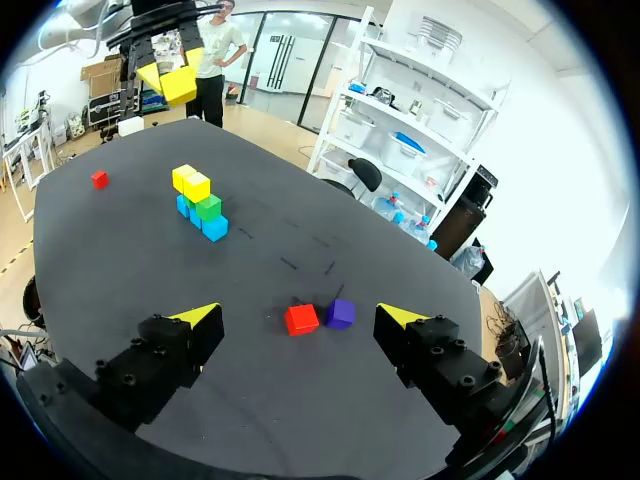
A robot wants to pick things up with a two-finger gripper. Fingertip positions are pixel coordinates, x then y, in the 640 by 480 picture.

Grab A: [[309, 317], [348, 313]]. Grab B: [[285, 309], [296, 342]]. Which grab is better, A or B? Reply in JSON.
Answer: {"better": "B", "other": "finger_hits_object"}

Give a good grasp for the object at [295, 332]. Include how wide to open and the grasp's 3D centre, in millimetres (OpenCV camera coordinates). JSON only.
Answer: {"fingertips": [[275, 323], [320, 320]], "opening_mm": 61, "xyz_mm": [-9, 115, 254]}

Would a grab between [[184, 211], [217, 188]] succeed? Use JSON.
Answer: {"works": true}

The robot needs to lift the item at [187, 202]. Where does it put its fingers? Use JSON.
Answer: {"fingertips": [[171, 197], [221, 192]]}

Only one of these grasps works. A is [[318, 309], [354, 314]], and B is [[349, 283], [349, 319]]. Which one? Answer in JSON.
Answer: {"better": "A", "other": "finger_hits_object"}

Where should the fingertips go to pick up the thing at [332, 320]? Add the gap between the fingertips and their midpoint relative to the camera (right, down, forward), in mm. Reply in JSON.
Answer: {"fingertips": [[329, 301], [344, 334]], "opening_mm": 53, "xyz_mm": [43, 118, 274]}

